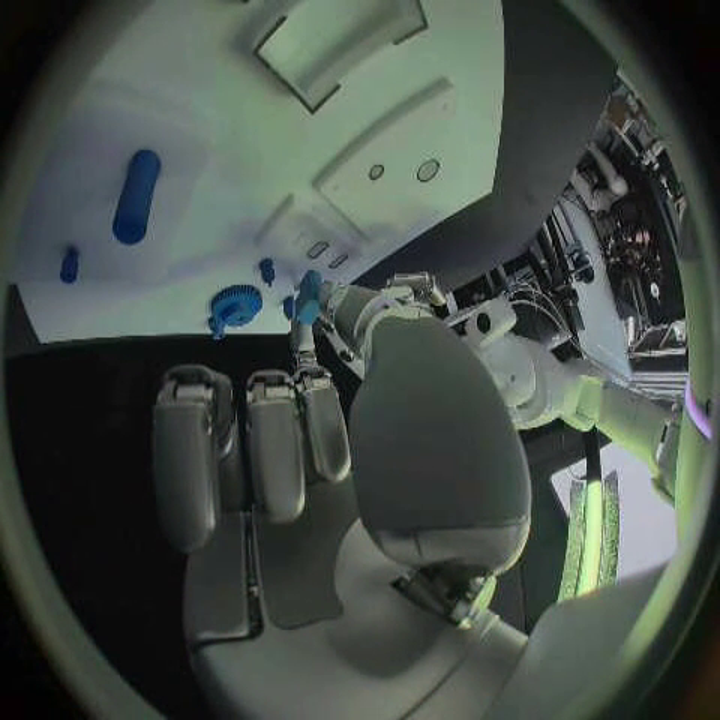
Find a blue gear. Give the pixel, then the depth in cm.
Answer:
(231, 308), 21.0 cm

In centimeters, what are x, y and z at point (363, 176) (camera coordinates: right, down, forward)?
(0.6, -11.6, 13.6)

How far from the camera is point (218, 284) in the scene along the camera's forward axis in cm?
17.8

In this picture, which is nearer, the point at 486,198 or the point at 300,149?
the point at 300,149

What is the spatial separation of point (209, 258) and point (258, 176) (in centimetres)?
7.9

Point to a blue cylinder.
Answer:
(135,195)

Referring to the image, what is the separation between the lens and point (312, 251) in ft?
0.669

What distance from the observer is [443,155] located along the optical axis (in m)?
0.132

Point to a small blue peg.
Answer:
[308, 294]

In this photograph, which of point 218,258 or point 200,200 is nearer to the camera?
point 200,200

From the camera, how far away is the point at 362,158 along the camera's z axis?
4.72 inches

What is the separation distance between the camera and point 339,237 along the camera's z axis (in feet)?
0.659

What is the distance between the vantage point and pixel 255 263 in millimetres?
182

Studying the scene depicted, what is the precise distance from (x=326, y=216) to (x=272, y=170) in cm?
6.7

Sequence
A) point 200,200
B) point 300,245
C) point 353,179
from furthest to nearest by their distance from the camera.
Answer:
point 300,245, point 353,179, point 200,200

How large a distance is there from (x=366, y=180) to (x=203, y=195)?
0.403ft

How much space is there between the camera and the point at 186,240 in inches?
4.44

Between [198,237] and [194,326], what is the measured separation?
143mm

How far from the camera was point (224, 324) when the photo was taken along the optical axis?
0.768 feet

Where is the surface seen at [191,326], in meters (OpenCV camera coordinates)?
(-0.218, -0.035, 0.213)
